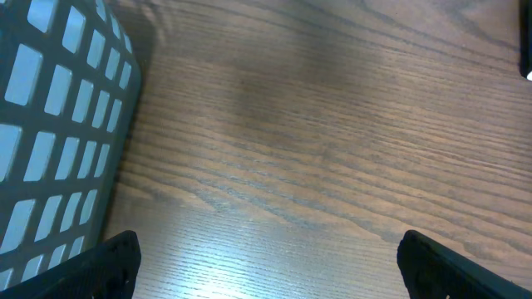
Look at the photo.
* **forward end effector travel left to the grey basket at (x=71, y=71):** 3 inches
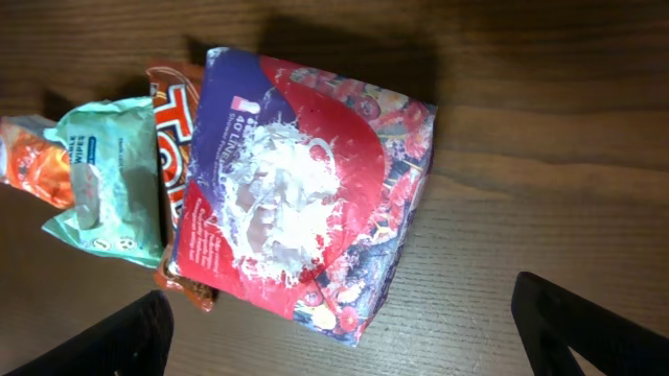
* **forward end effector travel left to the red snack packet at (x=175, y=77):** 5 inches
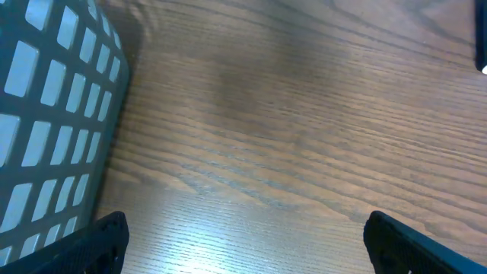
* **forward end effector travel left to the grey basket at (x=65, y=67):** 3 inches
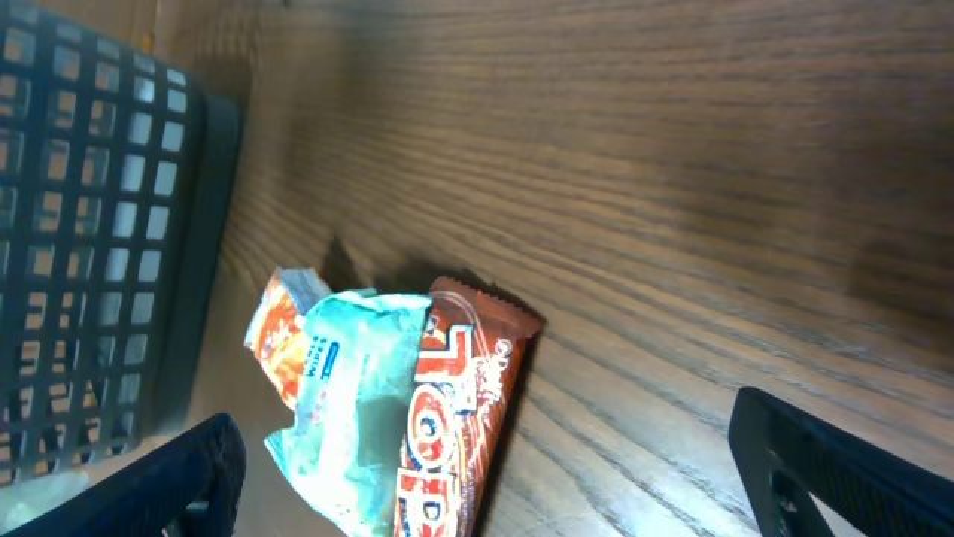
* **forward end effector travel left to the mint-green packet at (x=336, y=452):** 3 inches
